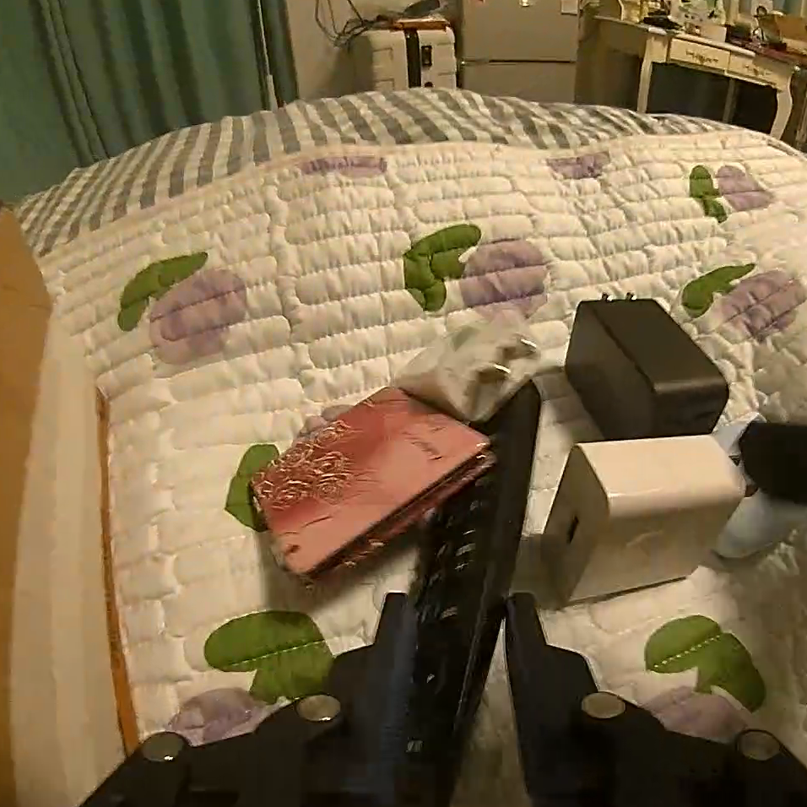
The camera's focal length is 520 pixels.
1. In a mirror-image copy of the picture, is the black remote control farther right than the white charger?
yes
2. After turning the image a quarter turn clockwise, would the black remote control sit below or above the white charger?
above
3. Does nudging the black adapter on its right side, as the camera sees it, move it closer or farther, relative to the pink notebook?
closer
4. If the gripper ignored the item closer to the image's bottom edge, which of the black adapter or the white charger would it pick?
the black adapter
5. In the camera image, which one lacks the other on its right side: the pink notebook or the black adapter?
the black adapter
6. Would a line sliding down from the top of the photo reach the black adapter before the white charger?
yes
